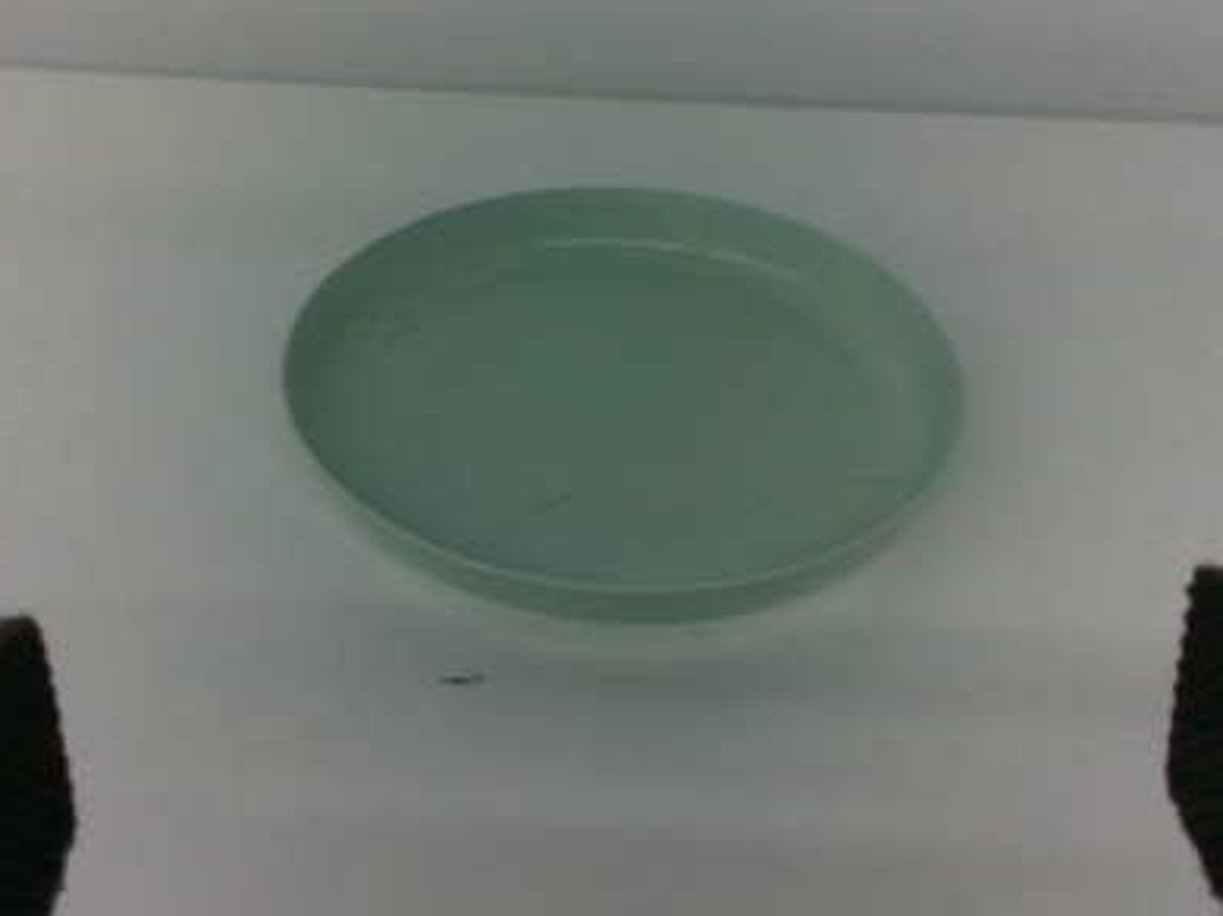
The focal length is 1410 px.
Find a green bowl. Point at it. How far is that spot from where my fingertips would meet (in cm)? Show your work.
Where the fingertips would meet: at (637, 741), depth ≈ 11.9 cm
Green bowl: at (622, 387), depth ≈ 41.8 cm
Forward = object depth − fingertip depth = 41.8 − 11.9 = 29.9 cm
Right of the fingertips ≈ 1.4 cm
Down from the fingertips ≈ -2.4 cm
Straight-line distance = √(forward² + right² + down²) = √(29.9² + 1.4² + (-2.4)²) = 30.0 cm
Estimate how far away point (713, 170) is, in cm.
53.6
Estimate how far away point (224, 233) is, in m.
0.481
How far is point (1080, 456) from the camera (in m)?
0.403
